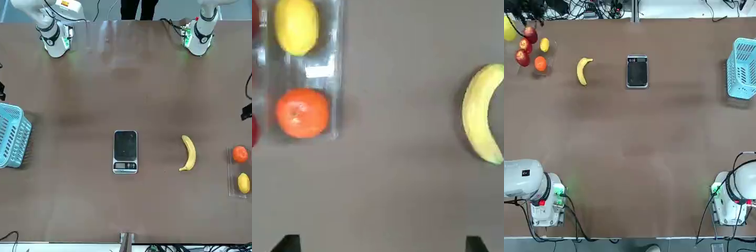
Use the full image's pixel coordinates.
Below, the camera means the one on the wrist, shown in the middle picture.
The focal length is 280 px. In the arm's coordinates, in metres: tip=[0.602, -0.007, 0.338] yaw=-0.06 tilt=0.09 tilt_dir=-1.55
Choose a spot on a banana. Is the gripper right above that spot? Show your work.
Banana: pixel (482, 112)
Where the gripper would land: (396, 136)
Offset right in the image ~ 0.137 m
Offset up in the image ~ 0.042 m
Image right, in the arm's axes = (cos(yaw), sin(yaw)) = (cos(-0.06), sin(-0.06)) = (0.998, -0.060)
Image up, in the arm's axes = (-sin(yaw), cos(yaw)) = (0.060, 0.998)
Move = offset right * image right + offset up * image up = 0.137 * (0.998, -0.060) + 0.042 * (0.060, 0.998) = (0.139, 0.034) m
New position = tip + move = (0.602, -0.007) + (0.139, 0.034) = (0.741, 0.027) m
Length of the move = sqrt(0.139**2 + 0.034**2) = 0.143 m
Lined up (within 0.02 m)? 0.143 >= 0.02, so no
